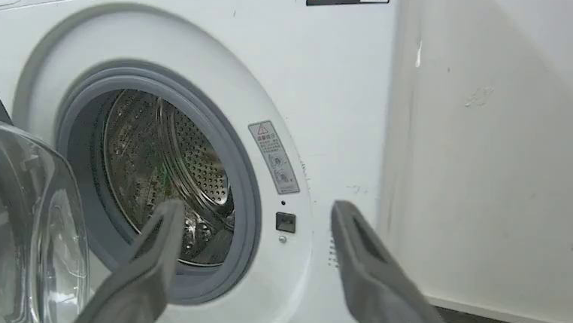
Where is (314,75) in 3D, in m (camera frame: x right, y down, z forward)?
(0.023, -0.074, 0.331)

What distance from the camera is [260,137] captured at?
38.5 cm

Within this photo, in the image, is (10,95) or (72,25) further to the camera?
(10,95)

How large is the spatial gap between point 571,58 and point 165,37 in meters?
0.710

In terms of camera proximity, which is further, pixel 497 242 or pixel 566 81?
pixel 497 242

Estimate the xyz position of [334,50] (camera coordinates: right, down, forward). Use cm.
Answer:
(3.8, -9.2, 32.1)

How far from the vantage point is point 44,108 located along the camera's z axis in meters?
0.499

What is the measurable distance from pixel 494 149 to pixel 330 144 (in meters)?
0.587

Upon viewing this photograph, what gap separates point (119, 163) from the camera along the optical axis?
0.622 meters

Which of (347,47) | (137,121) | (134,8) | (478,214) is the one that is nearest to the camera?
(347,47)

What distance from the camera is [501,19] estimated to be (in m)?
0.730

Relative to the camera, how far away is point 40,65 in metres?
0.478

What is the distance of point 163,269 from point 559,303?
39.35 inches

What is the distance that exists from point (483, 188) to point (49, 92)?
82.8 centimetres

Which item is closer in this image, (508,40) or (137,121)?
(137,121)

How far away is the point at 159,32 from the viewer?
394 mm

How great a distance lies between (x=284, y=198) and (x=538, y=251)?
2.267 ft

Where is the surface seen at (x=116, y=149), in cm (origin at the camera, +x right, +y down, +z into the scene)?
(-29.2, -2.2, 60.7)

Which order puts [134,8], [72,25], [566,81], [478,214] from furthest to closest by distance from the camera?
[478,214] → [566,81] → [72,25] → [134,8]

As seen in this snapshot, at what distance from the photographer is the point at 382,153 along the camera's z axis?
1.074ft

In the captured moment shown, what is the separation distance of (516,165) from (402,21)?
608mm

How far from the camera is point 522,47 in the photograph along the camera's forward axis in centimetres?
72.9

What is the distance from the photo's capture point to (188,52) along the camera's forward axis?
0.388 m
